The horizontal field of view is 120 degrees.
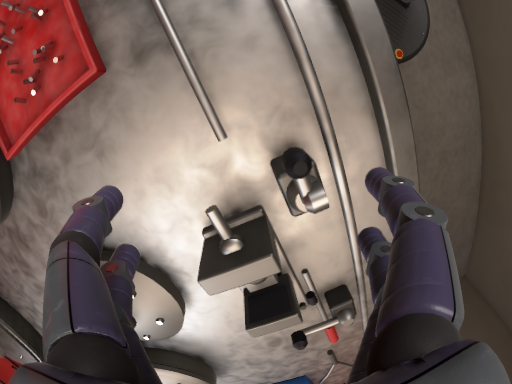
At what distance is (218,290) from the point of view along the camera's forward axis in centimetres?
33.7

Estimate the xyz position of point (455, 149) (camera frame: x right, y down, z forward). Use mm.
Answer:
(1439, -306, 1332)

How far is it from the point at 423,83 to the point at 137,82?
152.7 cm

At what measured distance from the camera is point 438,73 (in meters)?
1.10

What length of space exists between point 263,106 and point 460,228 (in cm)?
231.6

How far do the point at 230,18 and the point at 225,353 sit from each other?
839mm

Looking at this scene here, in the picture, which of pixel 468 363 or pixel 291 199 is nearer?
pixel 468 363

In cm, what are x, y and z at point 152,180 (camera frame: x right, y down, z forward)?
(-17.8, -2.0, 39.4)

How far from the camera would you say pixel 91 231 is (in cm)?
8.7

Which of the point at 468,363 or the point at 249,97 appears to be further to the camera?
the point at 249,97

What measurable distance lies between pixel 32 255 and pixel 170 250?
438 mm

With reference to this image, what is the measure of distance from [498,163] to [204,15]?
212.5cm

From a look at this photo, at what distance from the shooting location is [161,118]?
35.2 cm

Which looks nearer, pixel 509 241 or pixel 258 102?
pixel 258 102

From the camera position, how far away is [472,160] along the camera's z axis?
4.531 feet

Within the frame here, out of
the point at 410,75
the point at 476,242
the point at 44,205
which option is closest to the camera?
the point at 44,205

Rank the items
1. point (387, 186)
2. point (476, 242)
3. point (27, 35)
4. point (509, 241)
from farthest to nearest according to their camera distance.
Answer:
1. point (476, 242)
2. point (509, 241)
3. point (27, 35)
4. point (387, 186)

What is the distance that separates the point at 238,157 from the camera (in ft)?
1.28

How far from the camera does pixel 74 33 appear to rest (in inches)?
9.64

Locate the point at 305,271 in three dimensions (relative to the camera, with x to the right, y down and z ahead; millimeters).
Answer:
(105, 169, 495)

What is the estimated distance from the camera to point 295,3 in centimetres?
29.0

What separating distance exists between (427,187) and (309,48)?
5.273 ft

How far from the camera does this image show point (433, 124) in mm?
1248
